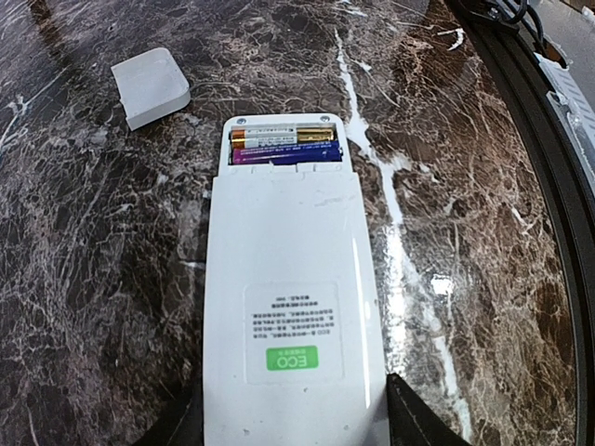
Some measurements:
* **gripper centering move for the small white cover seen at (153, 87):** Left by 7.5 centimeters / up by 9.3 centimeters
* **tool tip to the small white cover along axis:** 10.2 centimeters
